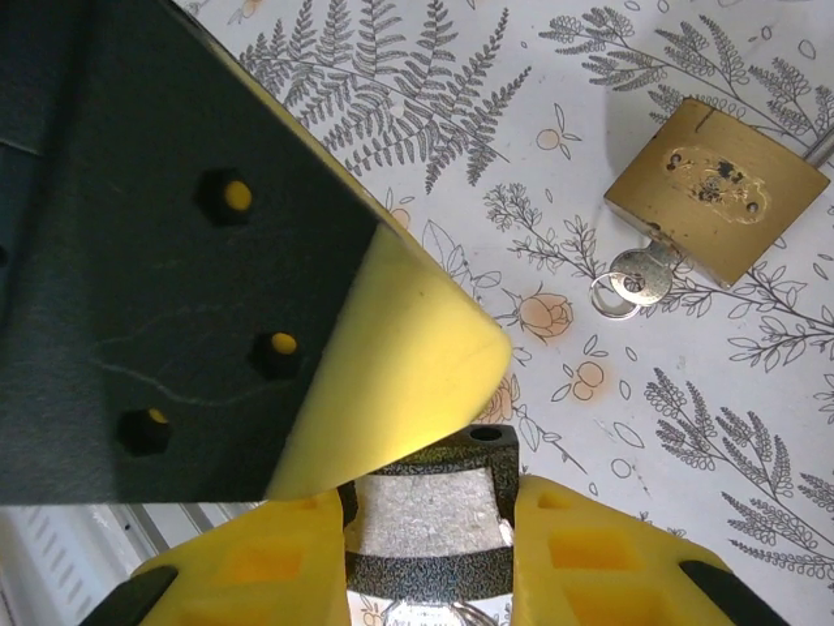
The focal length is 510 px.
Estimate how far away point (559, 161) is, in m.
0.186
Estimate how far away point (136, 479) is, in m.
0.055
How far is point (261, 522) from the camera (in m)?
0.075
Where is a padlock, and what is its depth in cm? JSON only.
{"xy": [713, 189], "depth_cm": 14.9}
